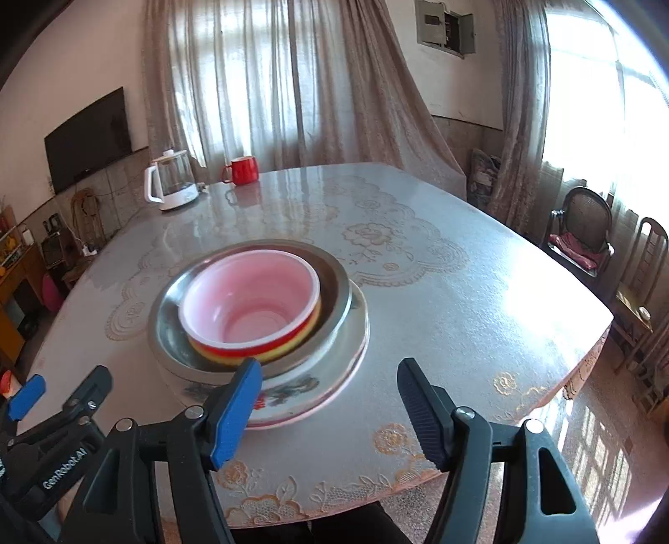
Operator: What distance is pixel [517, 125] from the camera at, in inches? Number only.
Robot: 56.5
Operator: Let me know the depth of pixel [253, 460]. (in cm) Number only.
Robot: 16.0
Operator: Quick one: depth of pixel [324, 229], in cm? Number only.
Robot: 45.2
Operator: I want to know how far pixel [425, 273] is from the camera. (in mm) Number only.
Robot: 338
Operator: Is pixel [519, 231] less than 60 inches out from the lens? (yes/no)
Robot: no
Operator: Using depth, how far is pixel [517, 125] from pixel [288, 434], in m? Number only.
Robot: 2.628
